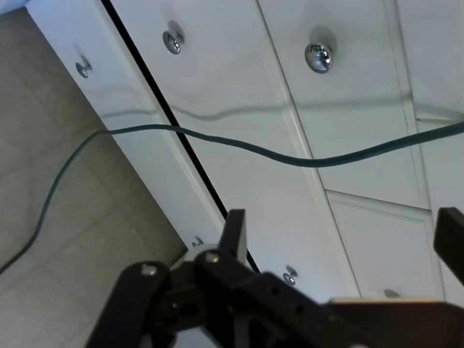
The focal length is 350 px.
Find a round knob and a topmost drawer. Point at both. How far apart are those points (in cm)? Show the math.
Round knob: at (318, 53), depth ≈ 35.1 cm
Topmost drawer: at (348, 99), depth ≈ 36.5 cm
Difference in the image plane ≈ 5.3 cm
Depth difference = 36.5 − 35.1 = 1.4 cm
Straight-line distance = √(difference in the image plane² + depth difference²) = √(5.3² + 1.4²) = 5.5 cm
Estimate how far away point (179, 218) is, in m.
0.903
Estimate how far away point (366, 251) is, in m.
0.512
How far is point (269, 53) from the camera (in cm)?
39.3
